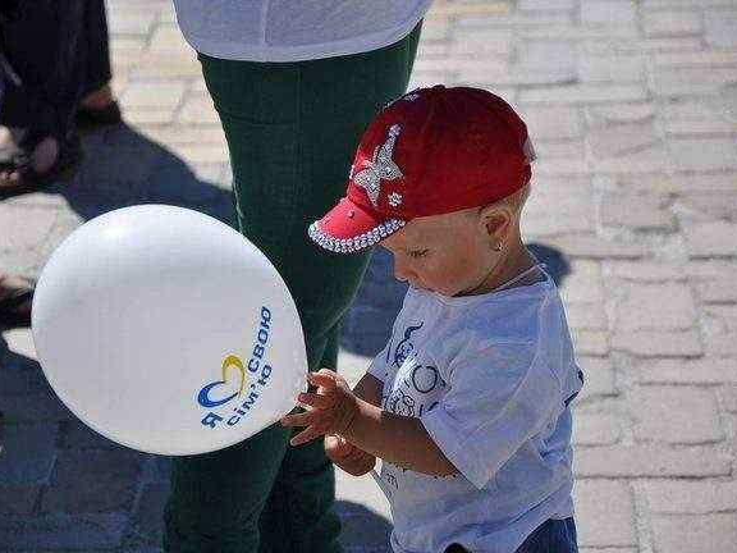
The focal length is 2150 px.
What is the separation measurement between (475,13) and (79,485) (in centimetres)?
428

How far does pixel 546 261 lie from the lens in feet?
21.2

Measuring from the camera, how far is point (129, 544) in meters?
4.86

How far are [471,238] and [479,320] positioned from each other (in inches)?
5.3

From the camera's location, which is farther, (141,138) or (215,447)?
(141,138)

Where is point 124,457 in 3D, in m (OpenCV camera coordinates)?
(-0.60, 0.45, 5.31)

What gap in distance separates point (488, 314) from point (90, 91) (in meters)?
4.73

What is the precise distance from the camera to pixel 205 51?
3.50 m

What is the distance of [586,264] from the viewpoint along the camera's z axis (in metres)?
6.41

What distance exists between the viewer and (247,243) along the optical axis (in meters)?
3.23

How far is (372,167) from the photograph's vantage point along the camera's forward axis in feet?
10.0

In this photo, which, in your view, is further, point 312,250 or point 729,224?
point 729,224

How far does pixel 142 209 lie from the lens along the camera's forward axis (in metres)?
3.13

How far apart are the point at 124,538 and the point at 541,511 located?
1781 millimetres

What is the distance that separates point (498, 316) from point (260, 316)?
349 mm

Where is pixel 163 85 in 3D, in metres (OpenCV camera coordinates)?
(-0.79, -0.74, 8.25)

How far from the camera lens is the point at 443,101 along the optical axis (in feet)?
10.00

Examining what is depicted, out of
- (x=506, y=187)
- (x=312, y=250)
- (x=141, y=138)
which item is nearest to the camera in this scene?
(x=506, y=187)

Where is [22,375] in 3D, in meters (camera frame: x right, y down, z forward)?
(-0.94, 0.27, 5.83)

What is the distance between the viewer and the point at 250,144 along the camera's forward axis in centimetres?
359

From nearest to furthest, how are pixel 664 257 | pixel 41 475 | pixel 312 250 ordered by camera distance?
1. pixel 312 250
2. pixel 41 475
3. pixel 664 257

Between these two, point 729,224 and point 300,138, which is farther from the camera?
point 729,224

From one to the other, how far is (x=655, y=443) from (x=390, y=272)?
1.47 meters
